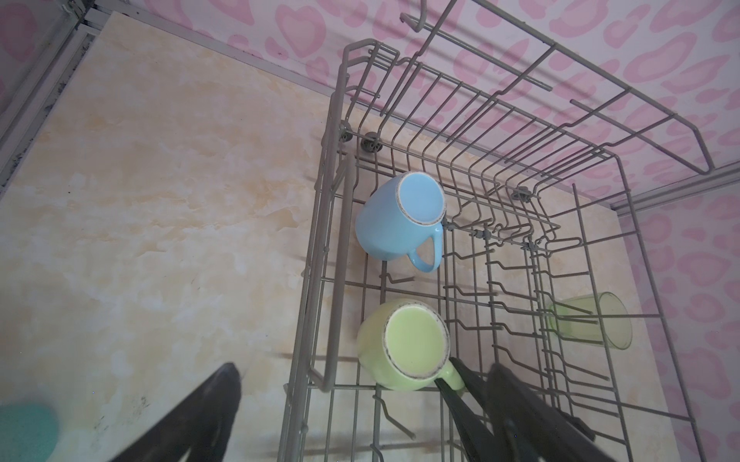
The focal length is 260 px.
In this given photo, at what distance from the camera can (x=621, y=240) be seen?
67.1 centimetres

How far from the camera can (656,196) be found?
2.155 ft

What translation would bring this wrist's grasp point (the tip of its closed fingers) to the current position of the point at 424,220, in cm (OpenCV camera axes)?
(6.4, -6.0, 16.1)

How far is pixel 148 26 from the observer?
0.35m

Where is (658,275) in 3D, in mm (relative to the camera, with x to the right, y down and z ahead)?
(752, 103, 649)

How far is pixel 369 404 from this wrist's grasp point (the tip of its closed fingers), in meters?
0.28

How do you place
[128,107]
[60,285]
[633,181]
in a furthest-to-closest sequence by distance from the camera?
[633,181] > [128,107] > [60,285]

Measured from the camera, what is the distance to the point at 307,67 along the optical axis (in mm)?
437

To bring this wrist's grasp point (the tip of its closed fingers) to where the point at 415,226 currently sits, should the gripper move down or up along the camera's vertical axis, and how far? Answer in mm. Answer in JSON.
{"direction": "up", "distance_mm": 55}

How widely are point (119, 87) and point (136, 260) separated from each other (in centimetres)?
20.8

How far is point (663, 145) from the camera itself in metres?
0.53

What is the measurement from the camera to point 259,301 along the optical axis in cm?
31.3

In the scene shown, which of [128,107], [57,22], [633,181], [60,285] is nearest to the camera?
[60,285]

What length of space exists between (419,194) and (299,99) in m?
0.27

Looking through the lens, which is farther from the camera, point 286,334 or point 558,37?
point 558,37

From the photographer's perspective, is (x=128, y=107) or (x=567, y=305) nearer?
(x=128, y=107)

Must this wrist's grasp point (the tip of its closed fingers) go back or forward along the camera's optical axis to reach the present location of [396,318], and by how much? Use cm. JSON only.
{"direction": "forward", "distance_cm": 12.3}

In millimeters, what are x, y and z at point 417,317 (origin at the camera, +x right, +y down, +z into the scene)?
(48, 69, 220)

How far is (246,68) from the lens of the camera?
1.295ft

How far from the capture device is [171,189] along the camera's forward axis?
1.019 feet

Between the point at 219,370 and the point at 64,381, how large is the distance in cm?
28.0

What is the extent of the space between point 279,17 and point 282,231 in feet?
0.95

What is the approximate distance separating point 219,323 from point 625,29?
635mm

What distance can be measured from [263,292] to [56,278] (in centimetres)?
19.2

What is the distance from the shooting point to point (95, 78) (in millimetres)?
313

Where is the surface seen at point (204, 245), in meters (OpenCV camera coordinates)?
(-0.185, 0.016, 0.307)

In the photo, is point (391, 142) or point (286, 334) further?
point (391, 142)
